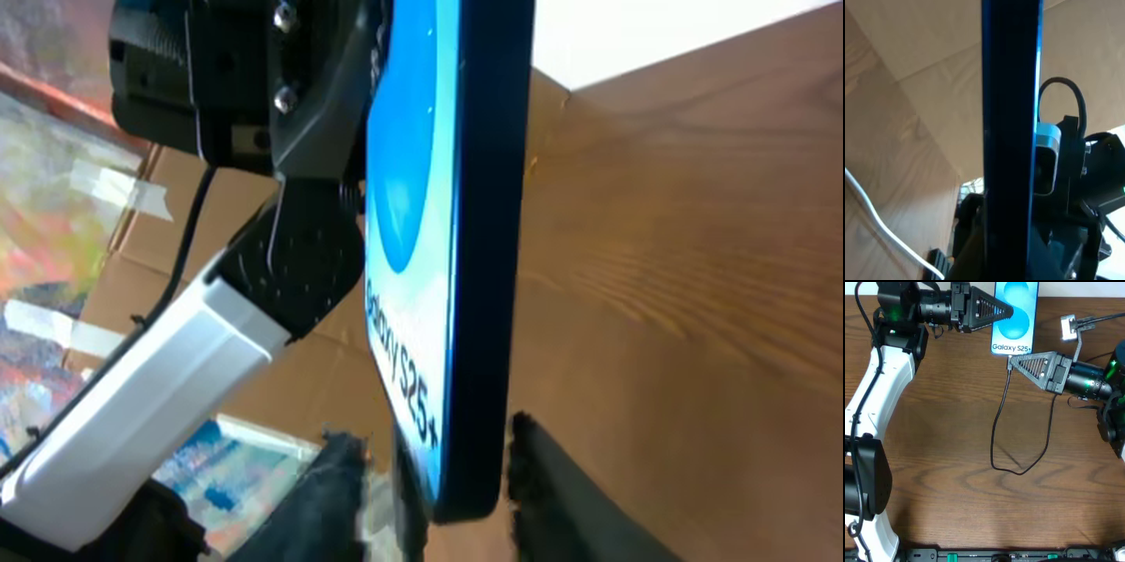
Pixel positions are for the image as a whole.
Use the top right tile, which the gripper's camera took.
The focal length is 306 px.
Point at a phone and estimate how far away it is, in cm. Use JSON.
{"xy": [1011, 107], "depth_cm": 5.9}
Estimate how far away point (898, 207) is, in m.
0.680
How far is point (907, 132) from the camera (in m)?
0.849
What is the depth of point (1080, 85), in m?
0.893
